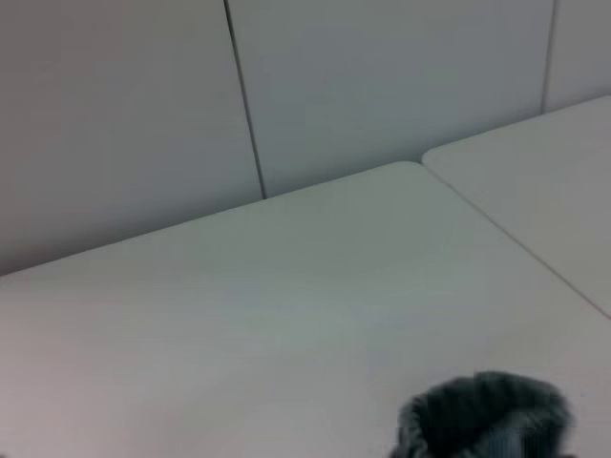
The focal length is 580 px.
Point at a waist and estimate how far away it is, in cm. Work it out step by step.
Position in the image: (487, 416)
Edges: (399, 414), (570, 414)
Apparent span = 570 - 399 = 171 px
Real span: about 11.6 cm
Distance = focal length * real span / apparent span = 580 * 11.6 / 171 = 39.3 cm
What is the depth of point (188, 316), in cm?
52.9
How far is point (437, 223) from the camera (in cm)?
60.0
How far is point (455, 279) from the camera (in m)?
0.53
